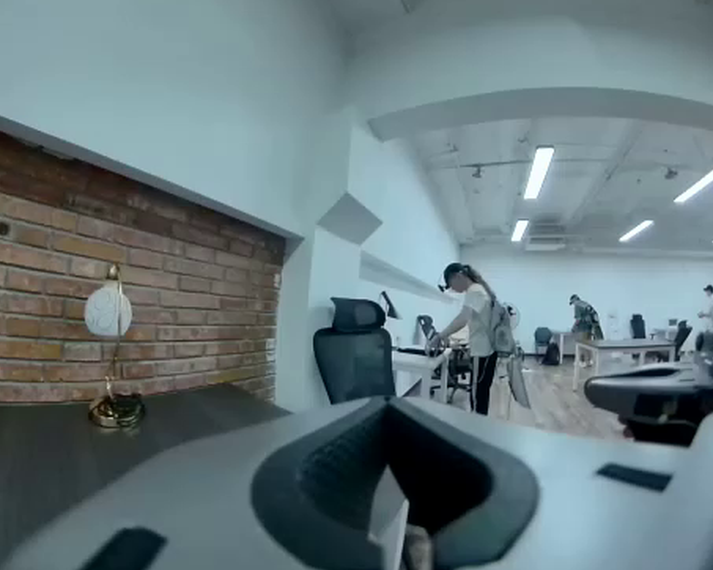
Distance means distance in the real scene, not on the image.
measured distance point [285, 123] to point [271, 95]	0.14 m
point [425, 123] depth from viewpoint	1.13 m
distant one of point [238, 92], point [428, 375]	point [428, 375]
